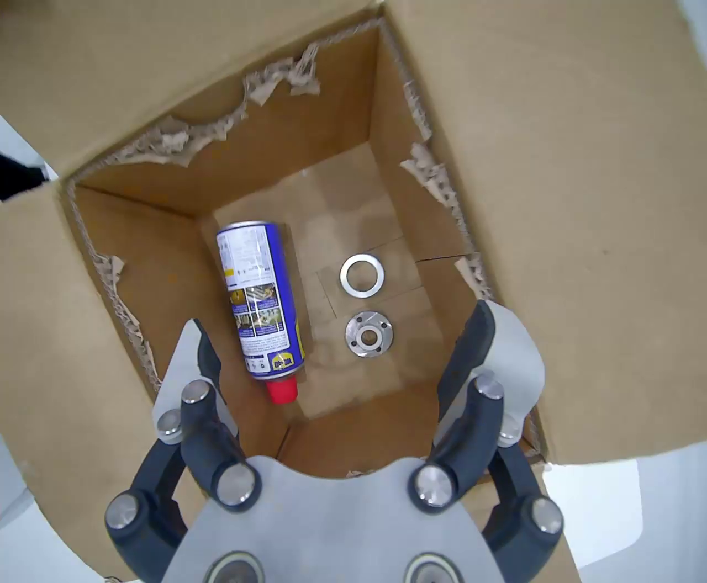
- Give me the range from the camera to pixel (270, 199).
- 0.313 metres or so.
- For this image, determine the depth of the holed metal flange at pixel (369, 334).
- That's 0.322 metres.
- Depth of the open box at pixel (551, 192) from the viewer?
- About 0.134 metres.
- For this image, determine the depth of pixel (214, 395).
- I'd estimate 0.081 metres.
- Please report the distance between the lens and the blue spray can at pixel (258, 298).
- About 0.261 metres.
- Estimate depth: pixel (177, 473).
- About 0.077 metres from the camera.
